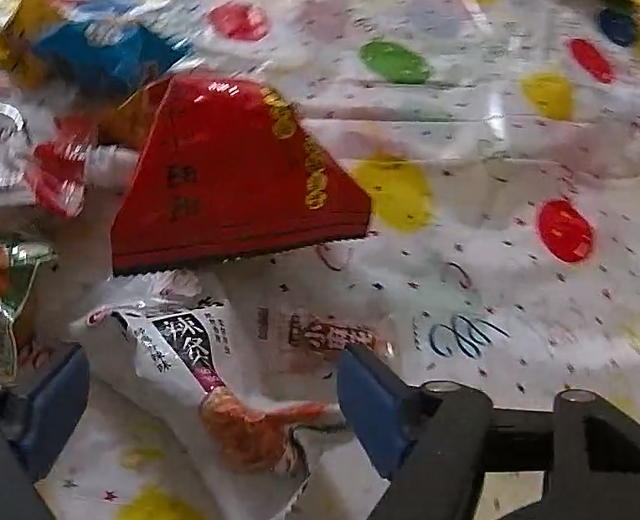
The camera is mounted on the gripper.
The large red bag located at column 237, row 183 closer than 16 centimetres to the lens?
no

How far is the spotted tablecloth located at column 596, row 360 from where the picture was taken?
around 26.8 centimetres

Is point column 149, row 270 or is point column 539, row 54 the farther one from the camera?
point column 539, row 54

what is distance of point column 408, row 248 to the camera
around 28.9 centimetres

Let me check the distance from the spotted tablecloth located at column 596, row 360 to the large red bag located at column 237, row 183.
around 18.0 centimetres

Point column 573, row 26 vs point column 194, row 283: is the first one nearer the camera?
no

